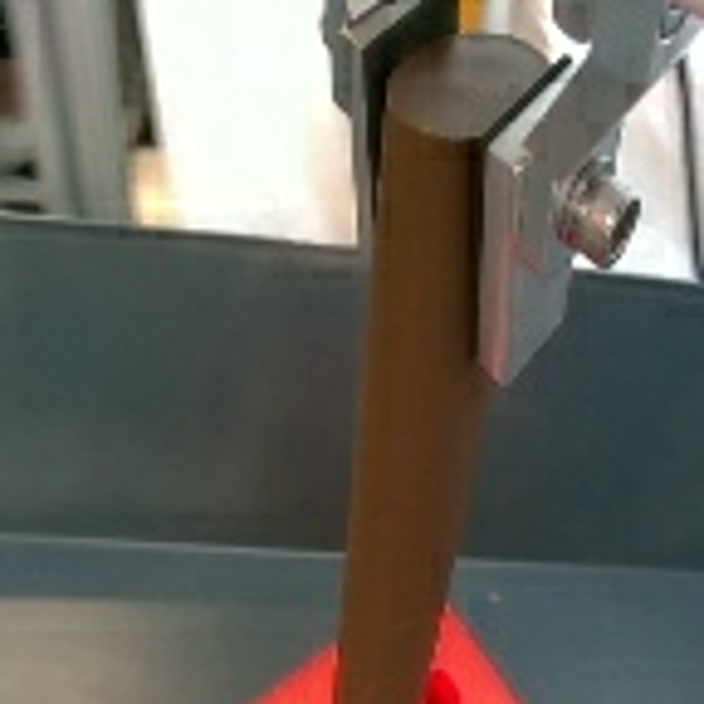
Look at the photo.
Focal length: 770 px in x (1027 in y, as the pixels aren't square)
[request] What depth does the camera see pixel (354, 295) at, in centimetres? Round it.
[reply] Depth: 42 cm.
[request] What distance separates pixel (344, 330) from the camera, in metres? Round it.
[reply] The depth is 0.43 m.
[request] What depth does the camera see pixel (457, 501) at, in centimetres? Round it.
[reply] That's 17 cm.
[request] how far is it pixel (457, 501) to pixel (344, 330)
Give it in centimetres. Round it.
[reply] It comes to 26 cm.
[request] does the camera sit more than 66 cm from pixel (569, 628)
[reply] no
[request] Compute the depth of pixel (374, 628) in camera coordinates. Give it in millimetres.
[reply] Maybe 191 mm.
